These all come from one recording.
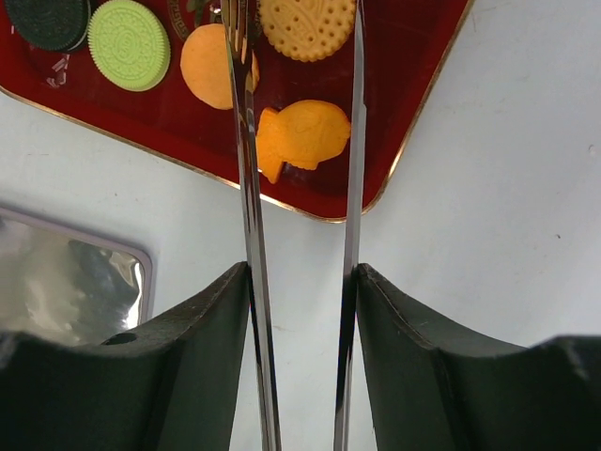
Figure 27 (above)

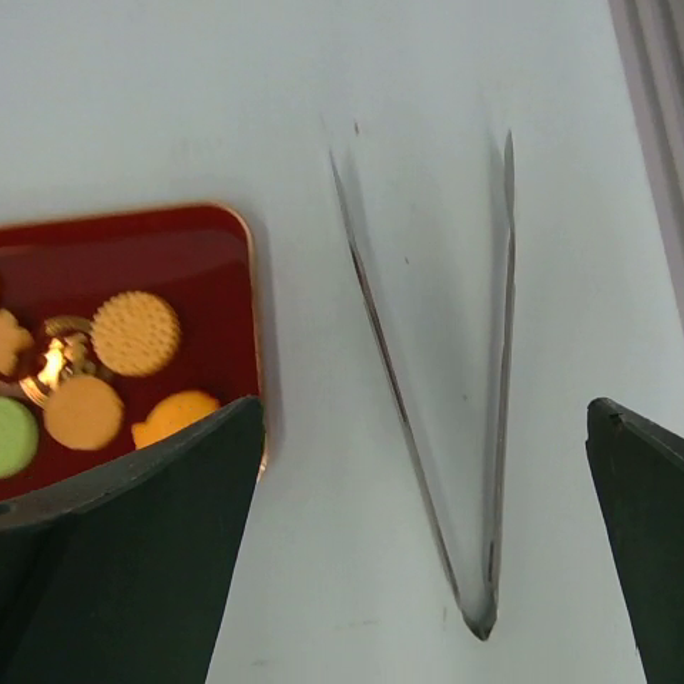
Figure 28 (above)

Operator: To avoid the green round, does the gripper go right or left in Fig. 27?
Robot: right
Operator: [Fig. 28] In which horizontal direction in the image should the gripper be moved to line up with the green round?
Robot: left
